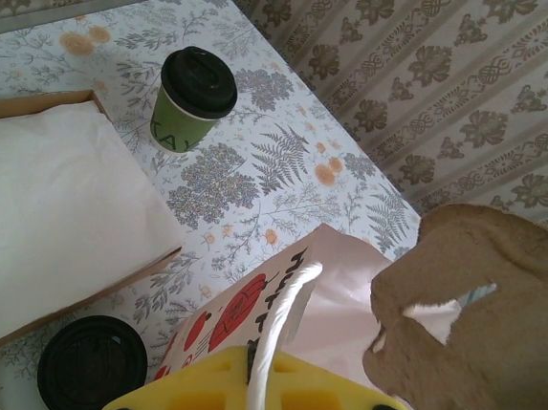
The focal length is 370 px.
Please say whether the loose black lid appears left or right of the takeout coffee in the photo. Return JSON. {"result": "left"}
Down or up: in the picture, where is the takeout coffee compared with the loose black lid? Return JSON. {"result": "up"}
